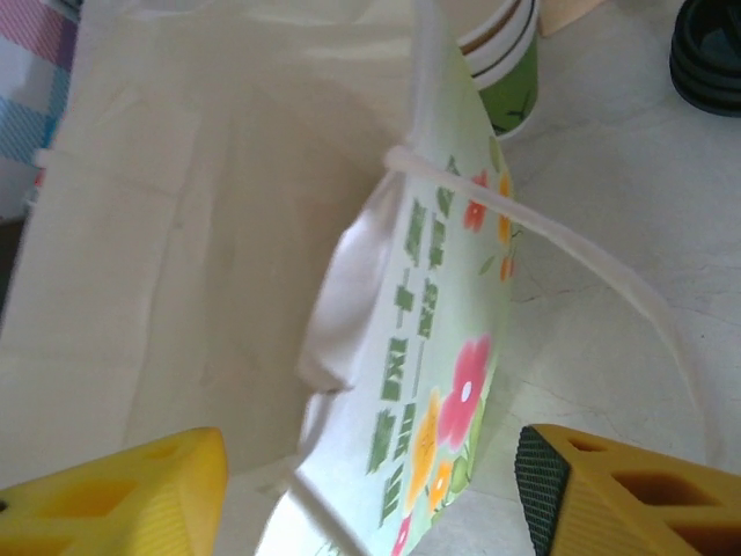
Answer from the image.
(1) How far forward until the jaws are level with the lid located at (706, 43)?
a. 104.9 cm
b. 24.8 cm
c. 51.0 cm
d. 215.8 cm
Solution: b
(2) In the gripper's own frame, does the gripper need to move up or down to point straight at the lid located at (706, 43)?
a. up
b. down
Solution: a
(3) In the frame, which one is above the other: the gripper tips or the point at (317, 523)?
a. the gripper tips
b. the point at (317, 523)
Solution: a
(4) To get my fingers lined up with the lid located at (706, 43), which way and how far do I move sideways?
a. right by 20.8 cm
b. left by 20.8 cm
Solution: a
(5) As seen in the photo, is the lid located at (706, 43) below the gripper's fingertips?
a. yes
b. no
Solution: b
